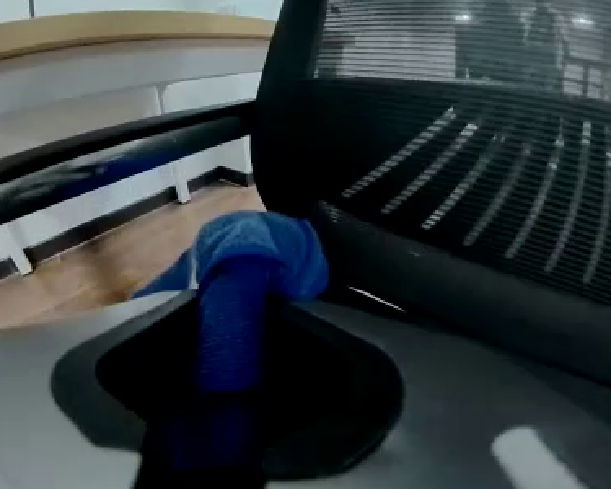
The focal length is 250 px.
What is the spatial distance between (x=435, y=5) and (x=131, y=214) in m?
1.412

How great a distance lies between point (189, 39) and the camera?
0.198 metres

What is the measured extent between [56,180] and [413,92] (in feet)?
0.772

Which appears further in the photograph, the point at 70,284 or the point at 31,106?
the point at 70,284

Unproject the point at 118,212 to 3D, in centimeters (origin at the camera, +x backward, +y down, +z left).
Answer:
(-102.8, -11.5, 94.9)

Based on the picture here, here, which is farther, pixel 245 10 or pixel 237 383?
pixel 245 10

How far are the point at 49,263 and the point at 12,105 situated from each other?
1154 mm

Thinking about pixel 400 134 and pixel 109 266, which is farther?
pixel 109 266

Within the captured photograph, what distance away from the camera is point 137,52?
16.0 cm

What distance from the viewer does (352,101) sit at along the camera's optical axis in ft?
0.533

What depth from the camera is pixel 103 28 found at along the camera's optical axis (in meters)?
0.105

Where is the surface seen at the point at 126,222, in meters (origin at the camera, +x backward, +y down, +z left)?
(-1.085, -0.069, 0.933)

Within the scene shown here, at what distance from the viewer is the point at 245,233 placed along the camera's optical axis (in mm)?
106

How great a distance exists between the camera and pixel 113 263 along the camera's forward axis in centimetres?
86.8

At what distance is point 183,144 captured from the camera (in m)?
0.154

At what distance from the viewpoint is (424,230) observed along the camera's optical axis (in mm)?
188

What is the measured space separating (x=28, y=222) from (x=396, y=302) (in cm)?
133.6
